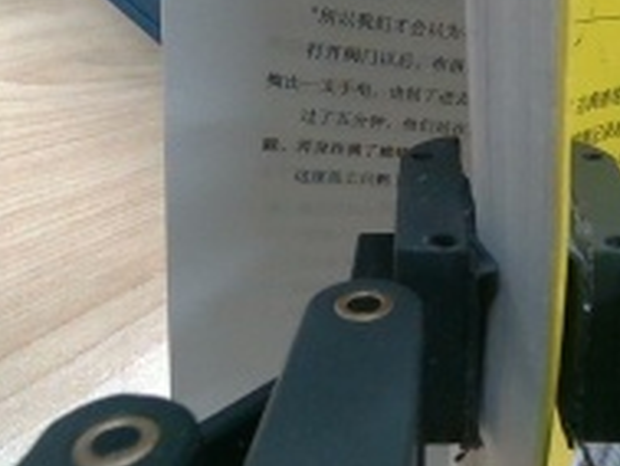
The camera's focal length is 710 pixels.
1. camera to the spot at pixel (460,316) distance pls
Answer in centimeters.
8.3 centimeters
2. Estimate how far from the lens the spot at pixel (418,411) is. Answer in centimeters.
6.2 centimeters
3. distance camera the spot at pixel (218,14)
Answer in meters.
0.124 meters
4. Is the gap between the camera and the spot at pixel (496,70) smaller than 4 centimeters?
No
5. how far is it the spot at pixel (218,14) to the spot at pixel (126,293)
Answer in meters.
0.130 meters
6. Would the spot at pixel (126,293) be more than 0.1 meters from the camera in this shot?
Yes
